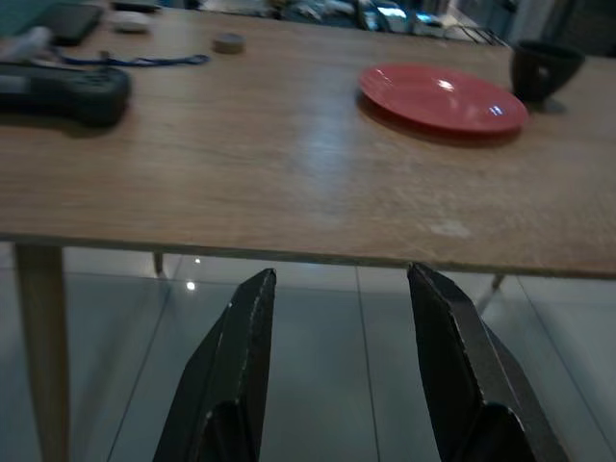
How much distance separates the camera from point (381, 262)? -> Approximately 27.1 cm
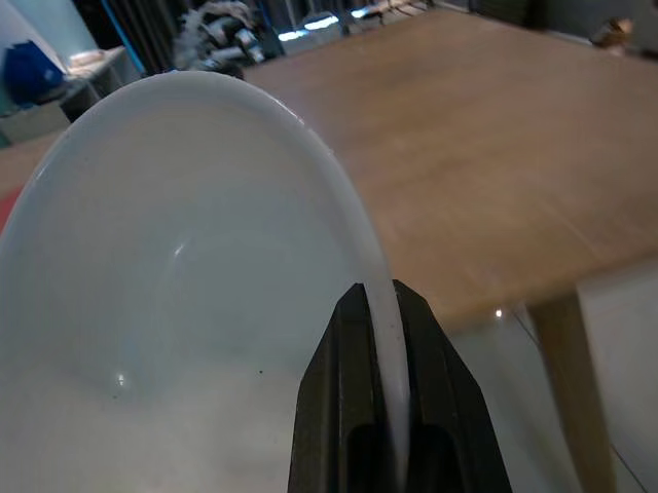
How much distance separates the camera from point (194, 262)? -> Approximately 14.1 cm
